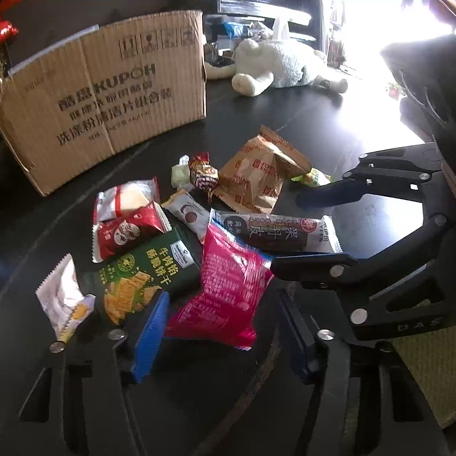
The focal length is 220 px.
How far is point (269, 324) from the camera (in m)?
0.136
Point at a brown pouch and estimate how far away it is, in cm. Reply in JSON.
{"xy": [251, 179], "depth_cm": 16.9}
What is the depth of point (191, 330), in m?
0.107
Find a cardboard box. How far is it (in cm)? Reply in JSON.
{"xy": [130, 81], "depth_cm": 15.9}
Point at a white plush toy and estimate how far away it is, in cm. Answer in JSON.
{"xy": [278, 64], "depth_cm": 28.7}
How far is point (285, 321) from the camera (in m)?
0.086
